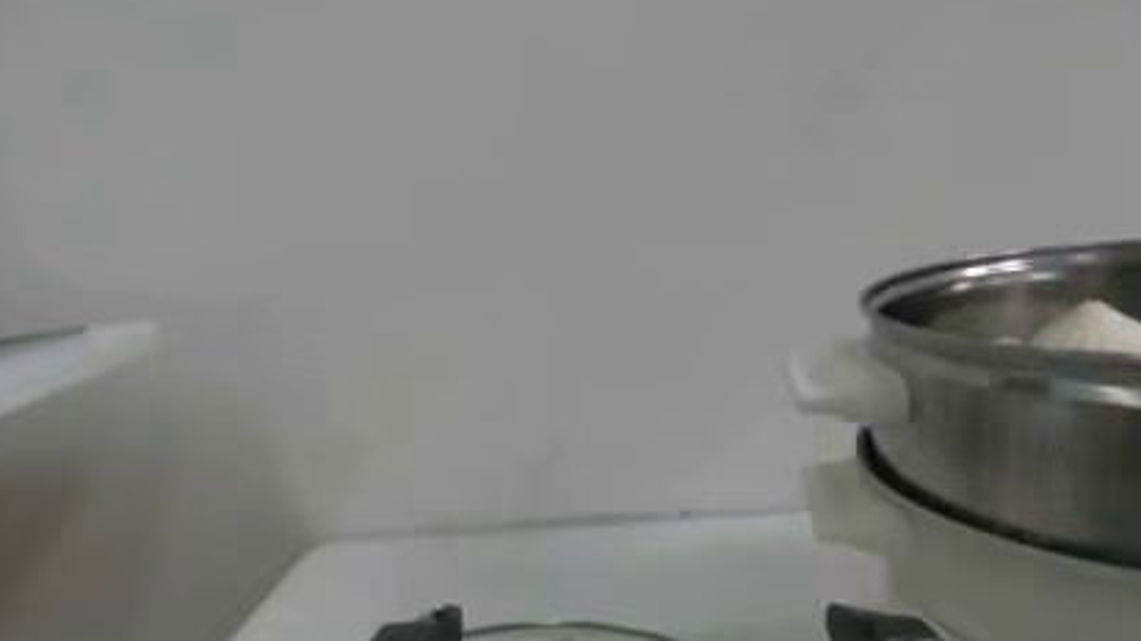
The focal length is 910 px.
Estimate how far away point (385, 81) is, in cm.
66.8
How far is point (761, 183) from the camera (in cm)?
67.8
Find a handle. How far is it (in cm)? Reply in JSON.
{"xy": [846, 385], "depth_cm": 38.2}
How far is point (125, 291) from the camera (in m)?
0.718
